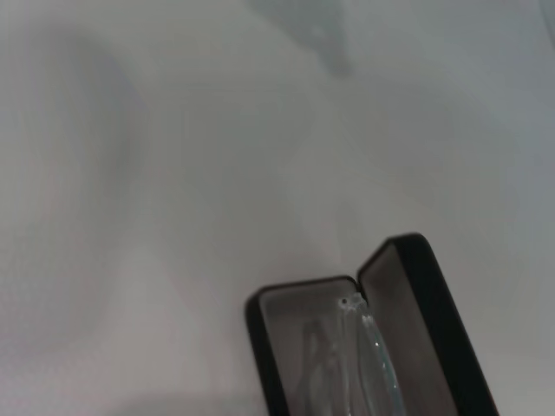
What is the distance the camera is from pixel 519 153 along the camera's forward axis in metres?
0.44

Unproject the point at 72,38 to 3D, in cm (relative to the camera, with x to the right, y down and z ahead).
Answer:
(-10.3, -8.4, 25.9)

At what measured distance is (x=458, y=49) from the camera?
1.509ft

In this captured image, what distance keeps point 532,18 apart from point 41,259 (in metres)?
0.57

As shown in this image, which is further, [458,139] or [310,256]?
[458,139]

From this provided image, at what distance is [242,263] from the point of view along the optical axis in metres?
0.25

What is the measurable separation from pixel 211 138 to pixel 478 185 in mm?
212

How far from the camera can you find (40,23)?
25.3 cm

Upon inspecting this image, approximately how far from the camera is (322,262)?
27.8cm

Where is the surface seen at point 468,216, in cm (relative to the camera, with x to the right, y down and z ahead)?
(12.8, 0.5, 36.4)

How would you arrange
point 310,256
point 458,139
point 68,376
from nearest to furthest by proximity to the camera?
point 68,376 < point 310,256 < point 458,139

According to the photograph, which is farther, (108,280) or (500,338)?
(500,338)

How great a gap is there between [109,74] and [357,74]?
0.18 m

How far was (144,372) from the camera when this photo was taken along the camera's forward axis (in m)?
0.21

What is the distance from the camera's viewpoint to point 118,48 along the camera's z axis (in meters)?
0.27

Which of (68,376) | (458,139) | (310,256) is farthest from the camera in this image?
(458,139)

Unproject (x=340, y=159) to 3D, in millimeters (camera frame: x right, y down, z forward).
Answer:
(35, -31, 321)

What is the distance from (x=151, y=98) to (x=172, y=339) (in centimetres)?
12.2

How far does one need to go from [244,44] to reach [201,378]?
0.20 metres

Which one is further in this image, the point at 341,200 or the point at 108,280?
the point at 341,200

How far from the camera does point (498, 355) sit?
1.052 feet

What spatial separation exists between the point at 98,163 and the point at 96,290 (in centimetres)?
5.9

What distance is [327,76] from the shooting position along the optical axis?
349mm
